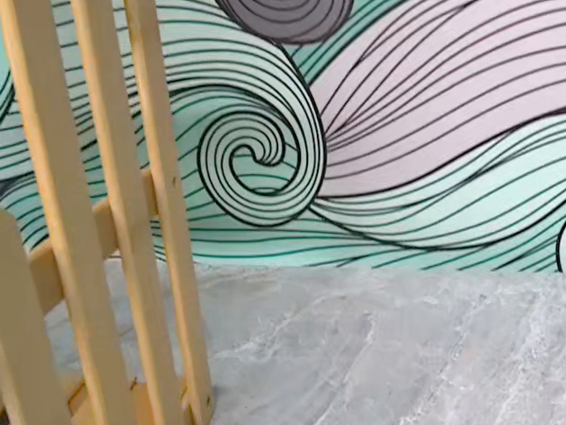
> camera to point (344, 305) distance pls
0.437m.
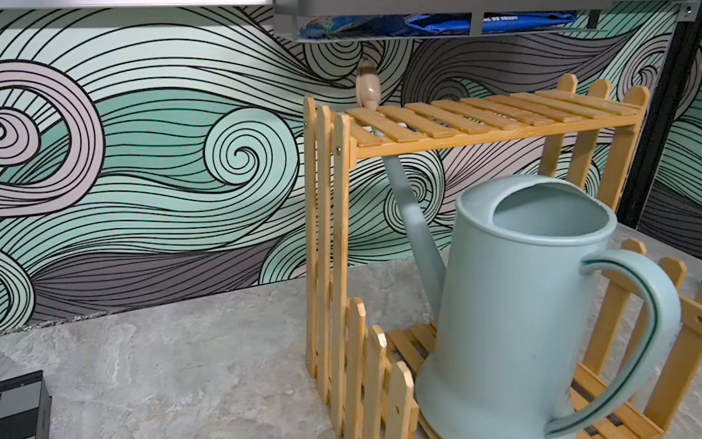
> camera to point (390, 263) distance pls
0.721m.
